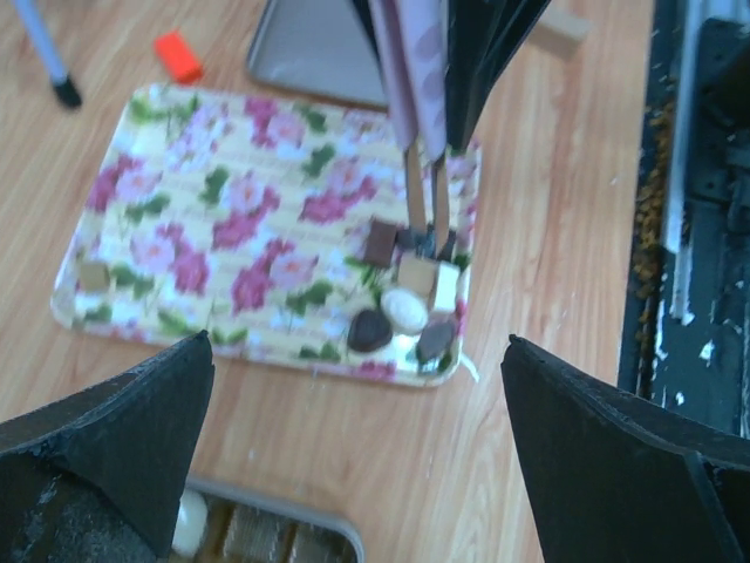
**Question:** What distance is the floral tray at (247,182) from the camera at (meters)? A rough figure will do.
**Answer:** 0.41 m

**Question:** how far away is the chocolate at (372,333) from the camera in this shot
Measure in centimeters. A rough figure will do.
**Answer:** 36 cm

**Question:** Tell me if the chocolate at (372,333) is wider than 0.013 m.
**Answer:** Yes

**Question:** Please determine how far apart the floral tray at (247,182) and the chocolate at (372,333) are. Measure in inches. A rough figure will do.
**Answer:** 6 in

